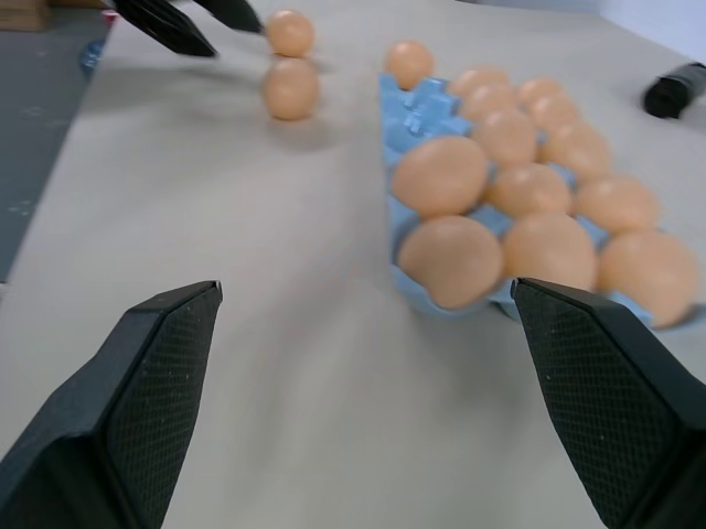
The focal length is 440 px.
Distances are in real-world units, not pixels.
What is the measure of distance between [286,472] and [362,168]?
0.202 m

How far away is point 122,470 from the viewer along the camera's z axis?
5.8 centimetres

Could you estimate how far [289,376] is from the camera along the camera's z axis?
0.543ft

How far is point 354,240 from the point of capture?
23.2 centimetres

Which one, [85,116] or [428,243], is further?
[85,116]

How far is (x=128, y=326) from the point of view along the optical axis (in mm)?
71

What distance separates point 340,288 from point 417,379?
0.057 metres

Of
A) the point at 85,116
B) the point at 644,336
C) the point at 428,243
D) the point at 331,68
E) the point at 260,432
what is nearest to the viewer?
the point at 644,336

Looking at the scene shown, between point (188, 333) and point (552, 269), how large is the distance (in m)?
0.158

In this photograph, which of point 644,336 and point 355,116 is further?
point 355,116

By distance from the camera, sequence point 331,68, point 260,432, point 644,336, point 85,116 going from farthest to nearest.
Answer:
point 331,68
point 85,116
point 260,432
point 644,336

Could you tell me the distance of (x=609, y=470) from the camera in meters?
0.068

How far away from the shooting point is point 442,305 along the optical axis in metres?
0.185

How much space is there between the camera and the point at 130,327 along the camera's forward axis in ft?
0.231

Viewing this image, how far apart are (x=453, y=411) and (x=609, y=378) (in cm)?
10.0

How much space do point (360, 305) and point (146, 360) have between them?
0.138 meters

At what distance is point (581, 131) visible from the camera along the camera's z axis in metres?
0.265

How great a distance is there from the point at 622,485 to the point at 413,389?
0.104 meters

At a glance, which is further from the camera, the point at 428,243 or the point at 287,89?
the point at 287,89

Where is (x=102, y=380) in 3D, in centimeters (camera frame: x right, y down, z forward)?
(-3.4, 1.6, 6.0)

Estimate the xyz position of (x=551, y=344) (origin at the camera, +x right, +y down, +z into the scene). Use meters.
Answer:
(0.041, 0.016, 0.087)

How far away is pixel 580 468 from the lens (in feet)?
0.248

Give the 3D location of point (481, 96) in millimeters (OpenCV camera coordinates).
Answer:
(91, -113, 294)
